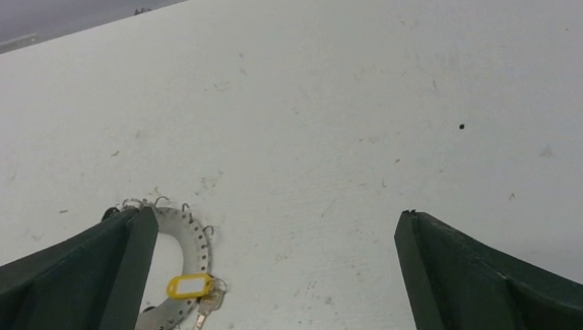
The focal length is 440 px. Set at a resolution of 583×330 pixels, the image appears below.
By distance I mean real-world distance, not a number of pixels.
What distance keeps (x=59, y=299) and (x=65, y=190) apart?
0.516m

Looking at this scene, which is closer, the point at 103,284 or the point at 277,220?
the point at 103,284

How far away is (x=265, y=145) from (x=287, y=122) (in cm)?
3.8

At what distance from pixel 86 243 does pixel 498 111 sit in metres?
0.420

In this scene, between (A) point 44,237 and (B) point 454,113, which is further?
(A) point 44,237

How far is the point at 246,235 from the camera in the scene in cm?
44.0

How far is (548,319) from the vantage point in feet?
0.223

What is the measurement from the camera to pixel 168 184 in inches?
19.82

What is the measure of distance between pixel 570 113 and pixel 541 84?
0.135 feet

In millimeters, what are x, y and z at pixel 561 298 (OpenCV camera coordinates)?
(45, 22, 74)

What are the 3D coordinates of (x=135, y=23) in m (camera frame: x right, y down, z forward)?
(-0.251, -0.228, 0.703)

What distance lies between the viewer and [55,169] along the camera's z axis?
57.3 centimetres

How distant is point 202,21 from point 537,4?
17.30 inches

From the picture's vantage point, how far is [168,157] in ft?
1.724

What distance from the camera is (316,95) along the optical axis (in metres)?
0.512

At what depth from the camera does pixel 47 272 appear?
88 mm

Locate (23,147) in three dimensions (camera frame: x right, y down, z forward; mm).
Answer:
(-381, -25, 616)

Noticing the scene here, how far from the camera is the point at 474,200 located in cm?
39.3

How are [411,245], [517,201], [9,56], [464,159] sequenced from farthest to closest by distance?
[9,56] → [464,159] → [517,201] → [411,245]

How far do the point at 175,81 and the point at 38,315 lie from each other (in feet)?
1.801

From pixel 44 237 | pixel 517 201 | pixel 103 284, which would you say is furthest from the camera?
pixel 44 237

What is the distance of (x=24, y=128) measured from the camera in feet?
2.094

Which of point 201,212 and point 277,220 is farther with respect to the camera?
point 201,212
